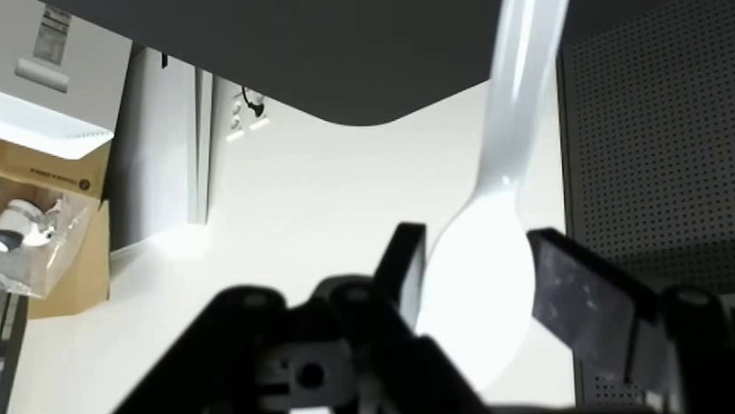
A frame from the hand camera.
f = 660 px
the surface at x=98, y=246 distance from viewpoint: 203.4 cm.
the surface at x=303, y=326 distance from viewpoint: 12.1 cm.
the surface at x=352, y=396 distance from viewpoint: 10.5 cm.
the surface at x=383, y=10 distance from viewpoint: 50.2 cm.
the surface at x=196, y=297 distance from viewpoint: 174.9 cm.
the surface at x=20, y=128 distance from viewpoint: 140.5 cm.
